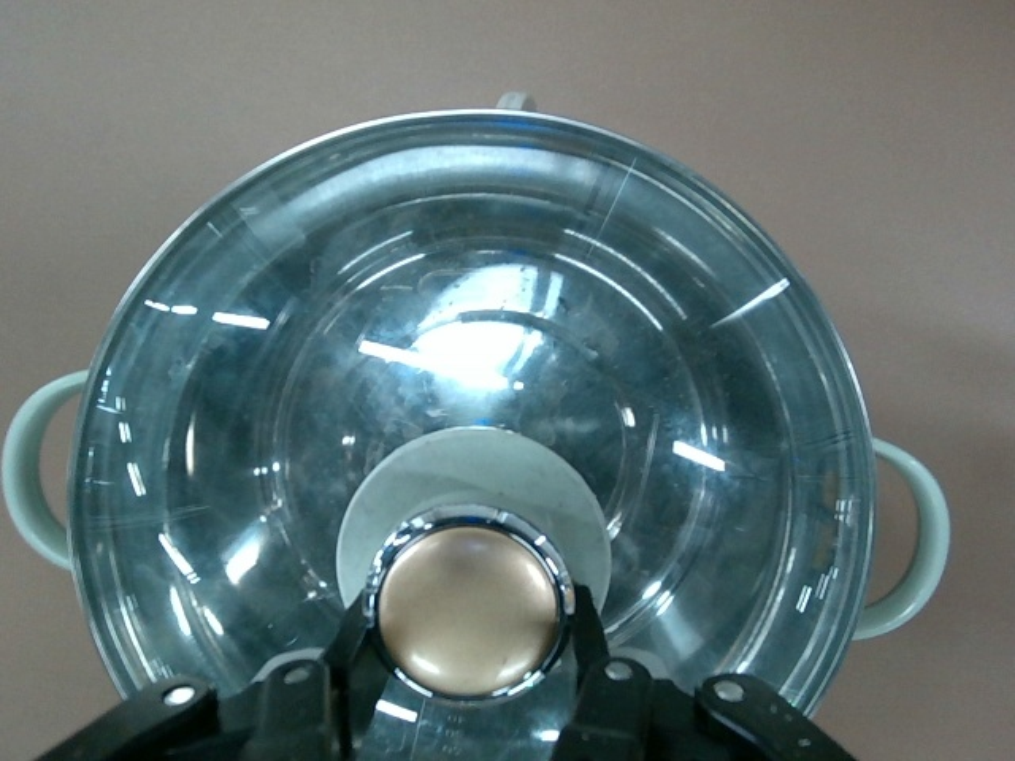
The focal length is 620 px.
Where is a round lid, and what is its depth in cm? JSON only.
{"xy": [417, 276], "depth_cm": 18.9}
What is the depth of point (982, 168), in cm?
30.9
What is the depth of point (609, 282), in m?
0.188
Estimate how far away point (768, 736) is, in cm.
9.5
